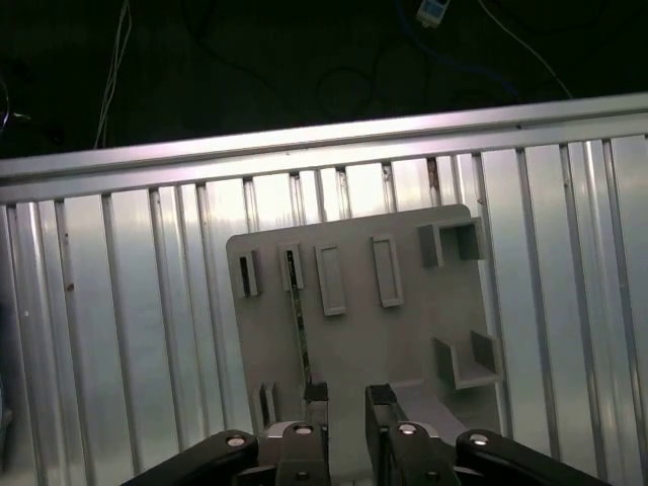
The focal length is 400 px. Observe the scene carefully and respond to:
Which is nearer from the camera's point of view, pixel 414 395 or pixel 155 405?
pixel 414 395

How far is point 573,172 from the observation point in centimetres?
35.0

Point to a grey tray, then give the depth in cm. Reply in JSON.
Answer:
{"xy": [406, 334], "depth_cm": 33.5}

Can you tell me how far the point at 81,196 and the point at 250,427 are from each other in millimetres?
241

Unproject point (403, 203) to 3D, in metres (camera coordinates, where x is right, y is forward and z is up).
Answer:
(0.069, 0.345, 0.039)

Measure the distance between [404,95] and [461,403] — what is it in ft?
3.374

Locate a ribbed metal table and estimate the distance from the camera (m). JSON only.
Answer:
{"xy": [120, 303], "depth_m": 0.336}

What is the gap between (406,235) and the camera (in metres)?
0.336

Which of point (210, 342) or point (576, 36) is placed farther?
point (576, 36)

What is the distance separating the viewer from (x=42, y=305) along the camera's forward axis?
0.333 metres

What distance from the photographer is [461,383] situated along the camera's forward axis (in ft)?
0.983

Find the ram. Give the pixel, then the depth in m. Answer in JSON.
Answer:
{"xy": [301, 324], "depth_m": 0.330}

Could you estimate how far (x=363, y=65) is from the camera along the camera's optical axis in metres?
1.173

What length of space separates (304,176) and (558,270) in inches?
9.34

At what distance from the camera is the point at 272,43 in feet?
3.823

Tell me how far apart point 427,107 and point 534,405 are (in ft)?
3.303

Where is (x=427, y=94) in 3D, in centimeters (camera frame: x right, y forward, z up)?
(30.8, 118.0, 45.4)

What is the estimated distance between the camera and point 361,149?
34.5 centimetres

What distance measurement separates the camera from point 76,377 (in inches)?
13.14

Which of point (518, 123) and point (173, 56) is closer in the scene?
point (518, 123)
